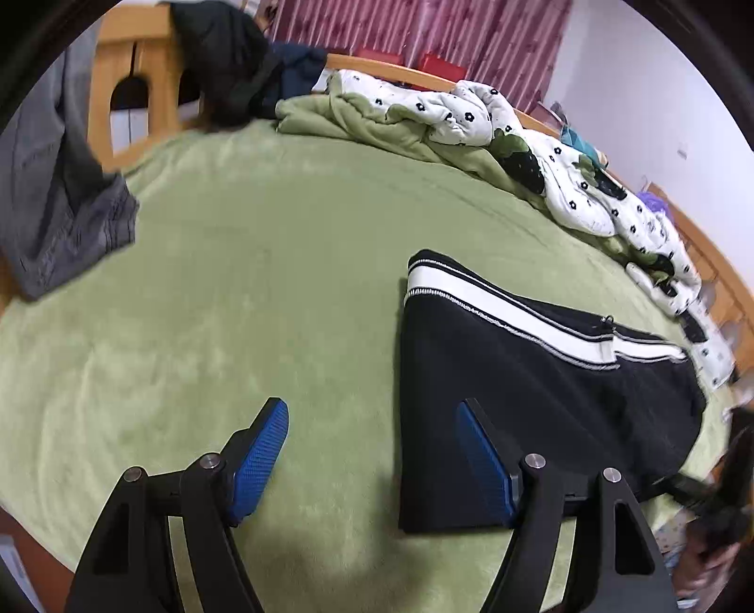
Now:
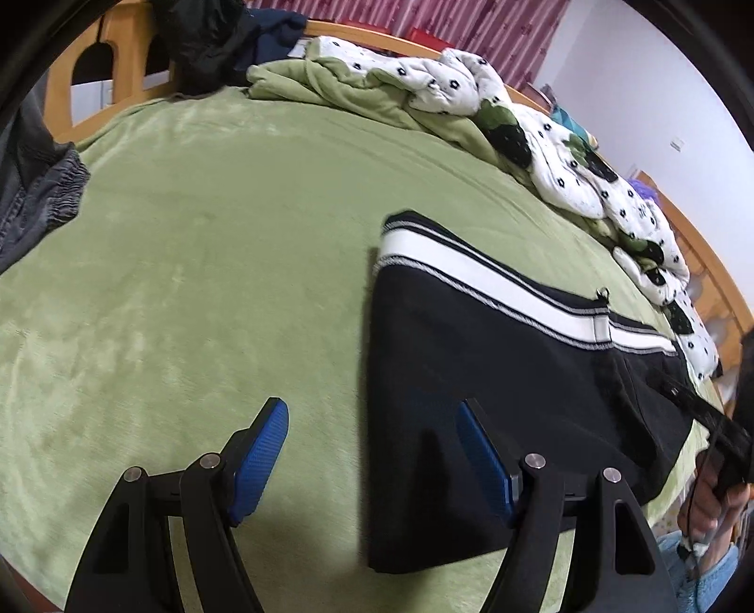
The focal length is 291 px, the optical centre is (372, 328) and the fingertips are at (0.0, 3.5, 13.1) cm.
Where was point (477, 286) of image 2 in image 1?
[493, 310]
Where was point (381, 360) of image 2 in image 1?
[411, 375]
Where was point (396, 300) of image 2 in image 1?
[420, 325]
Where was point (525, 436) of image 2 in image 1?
[531, 439]
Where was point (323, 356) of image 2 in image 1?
[367, 370]
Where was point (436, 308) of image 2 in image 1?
[458, 328]
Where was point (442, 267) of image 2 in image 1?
[463, 295]
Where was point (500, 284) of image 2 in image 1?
[513, 307]
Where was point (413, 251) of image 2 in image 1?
[434, 284]
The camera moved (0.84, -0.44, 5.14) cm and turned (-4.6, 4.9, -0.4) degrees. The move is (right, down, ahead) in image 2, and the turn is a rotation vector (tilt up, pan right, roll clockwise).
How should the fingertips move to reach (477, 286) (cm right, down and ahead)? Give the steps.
Same point in image 1: (493, 310)
Lens distortion: too large to triangulate
Estimated depth ~ 20.9 cm
Right of the camera ~ 8.0 cm
Down from the camera ~ -3.1 cm
Offset = (right, down, depth) - fingertips = (8.0, -3.1, 20.9) - (0.0, 3.5, 13.1) = (8.0, -6.6, 7.8) cm
Between the fingers? no
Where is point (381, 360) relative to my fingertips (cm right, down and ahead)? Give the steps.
Same point in image 1: (411, 375)
Lens distortion: small
Without the rotation = (411, 375) rotated by (4.6, -4.9, 0.4) degrees = (385, 351)
Parallax in y = 351 - 360 = -9 px, too small to triangulate
Estimated depth ~ 16.3 cm
Right of the camera = (x - centre x) * depth / focal length = (381 - 372) * 16.3 / 291 = 0.5 cm
Down from the camera = (y - centre y) * depth / focal length = (360 - 328) * 16.3 / 291 = 1.8 cm
Offset = (right, down, depth) - fingertips = (0.5, 1.8, 16.3) - (0.0, 3.5, 13.1) = (0.5, -1.7, 3.2) cm
Between the fingers? no
